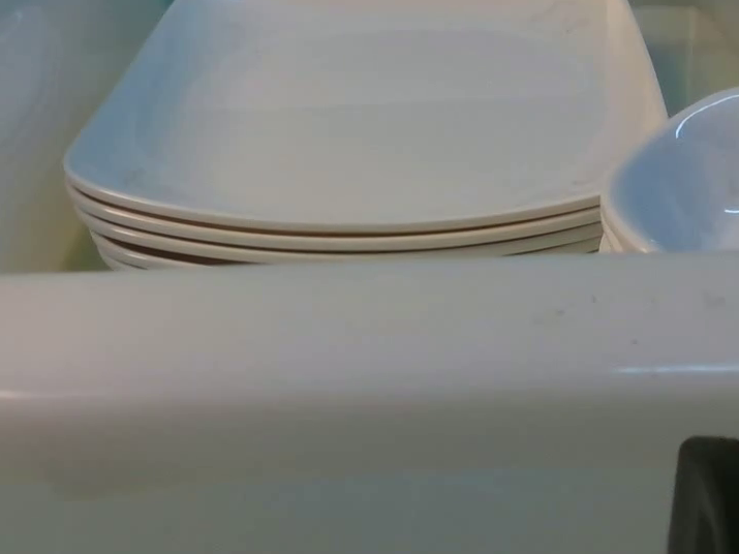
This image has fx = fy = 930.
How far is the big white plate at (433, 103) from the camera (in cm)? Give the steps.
Actual size: about 23.0 cm
Edge pixels: (100, 108), (660, 94)
Apparent size = sqrt((660 - 100)^2 + (108 - 94)^2) = 560 px
Distance from the camera = focal length * actual size / apparent size = 930 * 23.0 / 560 = 38.2 cm
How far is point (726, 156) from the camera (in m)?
0.278
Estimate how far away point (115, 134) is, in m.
0.381
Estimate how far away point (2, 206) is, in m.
0.348
